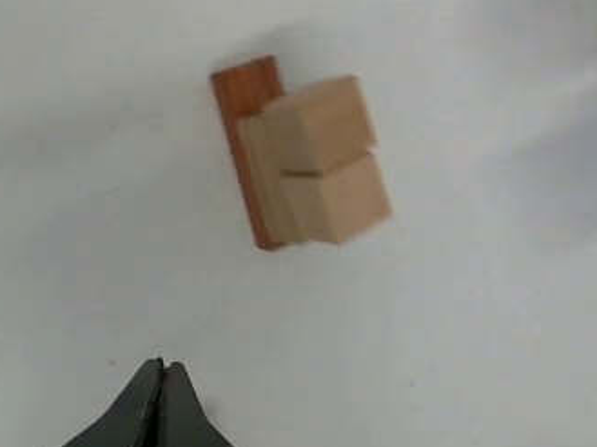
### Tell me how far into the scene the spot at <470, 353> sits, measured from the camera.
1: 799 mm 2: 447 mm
2

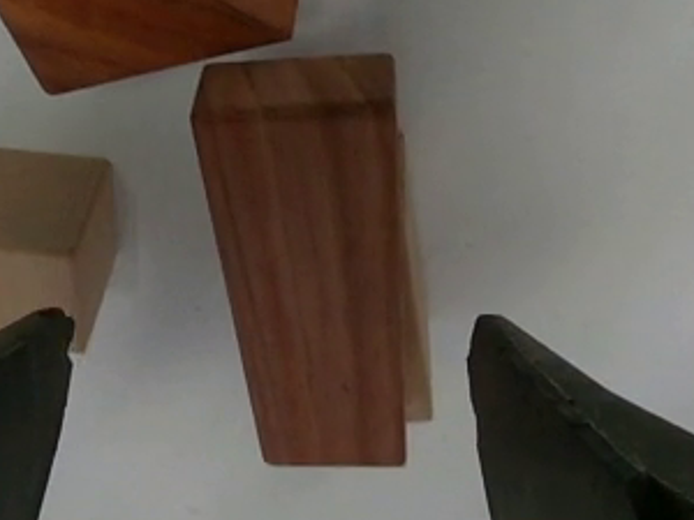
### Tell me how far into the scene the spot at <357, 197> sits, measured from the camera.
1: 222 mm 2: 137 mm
2

